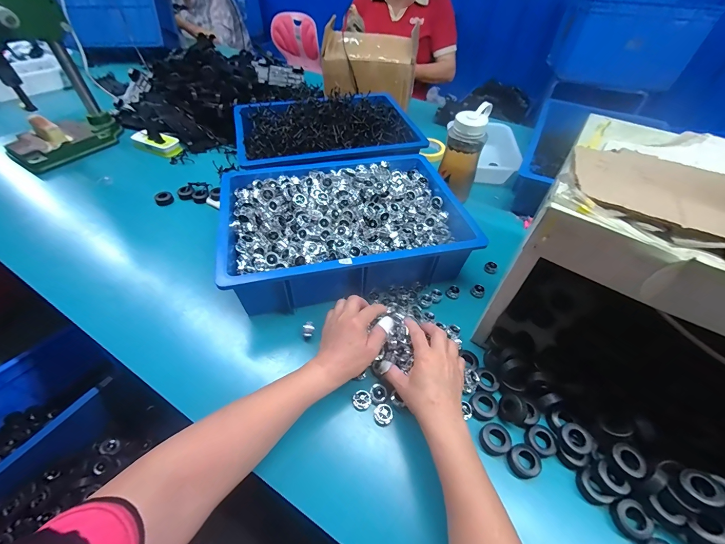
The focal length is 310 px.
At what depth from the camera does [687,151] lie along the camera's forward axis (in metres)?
0.413

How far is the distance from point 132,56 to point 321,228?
180.5cm

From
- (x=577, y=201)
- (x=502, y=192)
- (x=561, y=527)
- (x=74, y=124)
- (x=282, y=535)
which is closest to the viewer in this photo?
(x=577, y=201)

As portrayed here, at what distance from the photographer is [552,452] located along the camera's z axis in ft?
1.342

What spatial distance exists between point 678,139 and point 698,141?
24 millimetres

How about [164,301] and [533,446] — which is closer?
[533,446]

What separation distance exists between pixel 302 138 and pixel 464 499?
0.763 metres

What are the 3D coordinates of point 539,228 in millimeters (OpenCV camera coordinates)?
(195, -48, 337)

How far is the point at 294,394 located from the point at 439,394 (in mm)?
177

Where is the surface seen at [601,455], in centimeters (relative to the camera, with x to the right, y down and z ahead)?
(31.4, 24.2, 40.3)

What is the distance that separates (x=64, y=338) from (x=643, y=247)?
1533 mm

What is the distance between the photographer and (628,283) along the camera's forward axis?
32.2 centimetres

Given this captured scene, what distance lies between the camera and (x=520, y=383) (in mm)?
457

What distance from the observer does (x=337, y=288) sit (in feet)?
1.749

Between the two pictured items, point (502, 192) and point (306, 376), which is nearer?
point (306, 376)

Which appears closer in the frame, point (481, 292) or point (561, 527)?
point (561, 527)

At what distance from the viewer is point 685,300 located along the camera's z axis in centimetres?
30.0

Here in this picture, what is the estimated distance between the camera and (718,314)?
0.291 metres

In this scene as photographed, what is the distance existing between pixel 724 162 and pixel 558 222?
289 millimetres

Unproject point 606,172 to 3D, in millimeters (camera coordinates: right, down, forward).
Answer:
(279, -114, 350)

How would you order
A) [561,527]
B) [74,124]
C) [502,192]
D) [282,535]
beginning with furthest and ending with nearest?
1. [74,124]
2. [502,192]
3. [282,535]
4. [561,527]

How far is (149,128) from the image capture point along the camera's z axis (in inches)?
38.18

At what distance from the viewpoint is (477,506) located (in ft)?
0.983
